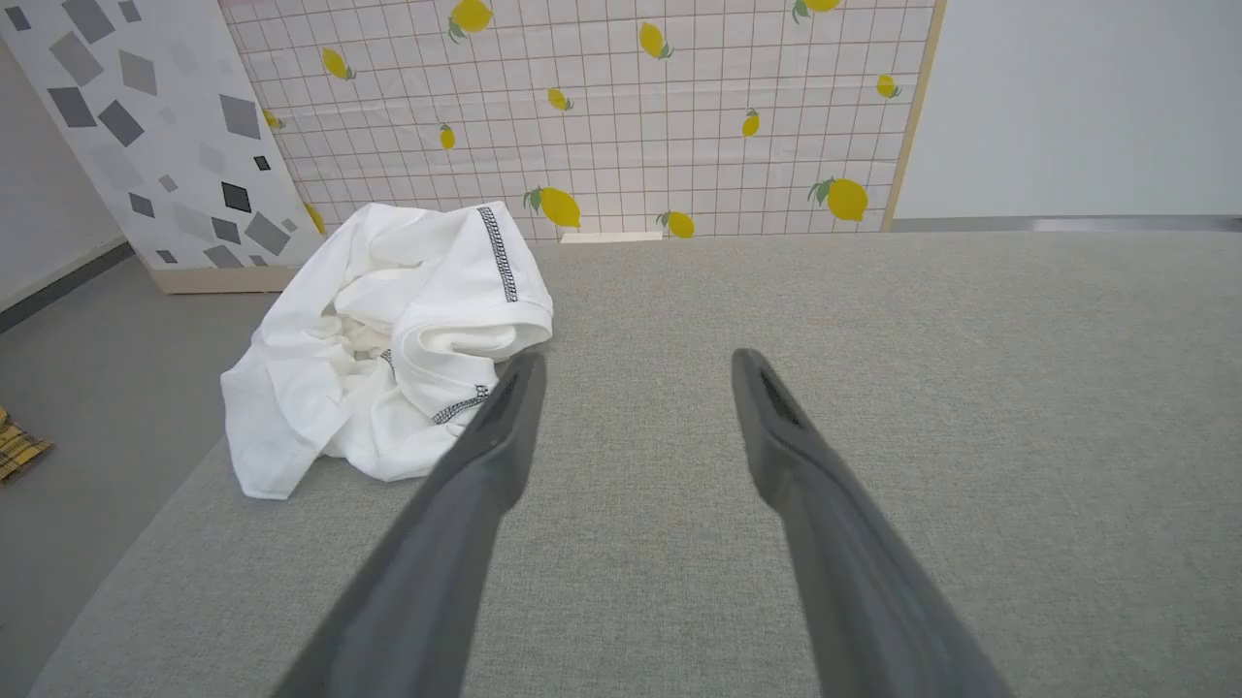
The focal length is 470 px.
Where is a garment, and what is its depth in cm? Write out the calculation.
Location: (415, 301)
Opposite edges: (250, 495), (507, 212)
Size in pixels = √((507 − 250)² + (495 − 212)²) = 382 px
Actual size ≈ 22.6 cm
Distance from the camera = focal length × actual size ÷ size in pixels = 470 × 22.6 ÷ 382 = 27.8 cm
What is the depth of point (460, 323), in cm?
27.8
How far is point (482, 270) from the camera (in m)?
0.30
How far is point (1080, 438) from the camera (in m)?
0.25
